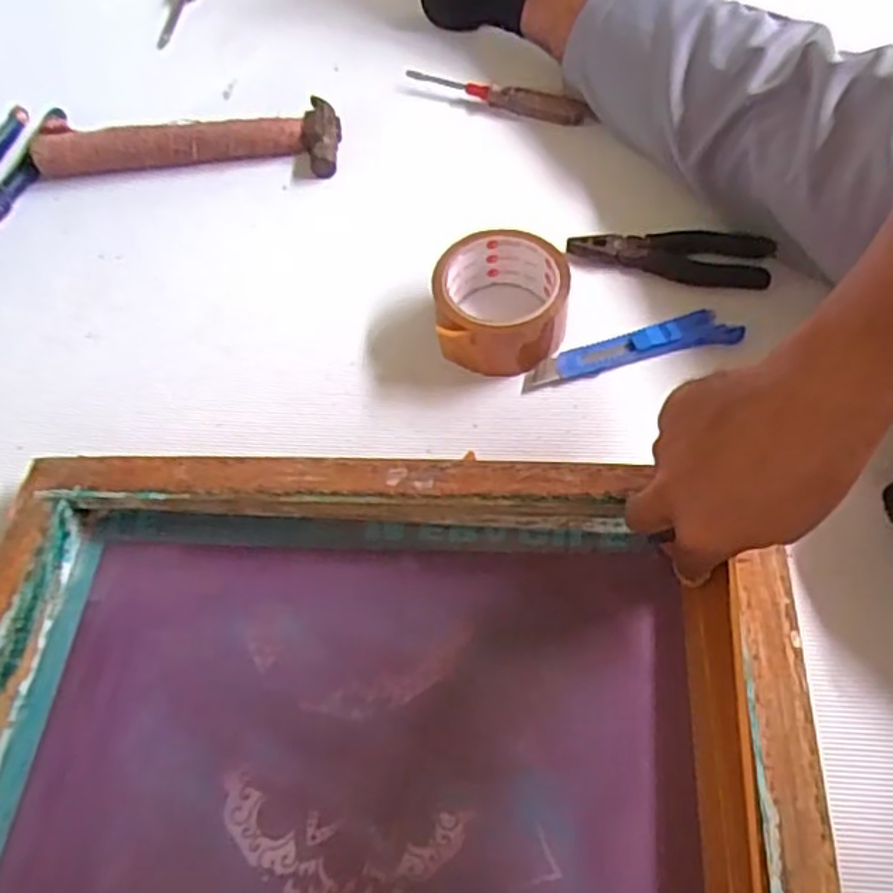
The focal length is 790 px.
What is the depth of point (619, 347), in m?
0.563
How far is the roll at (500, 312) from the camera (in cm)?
56.9
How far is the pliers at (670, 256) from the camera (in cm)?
60.4
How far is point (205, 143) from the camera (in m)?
0.671
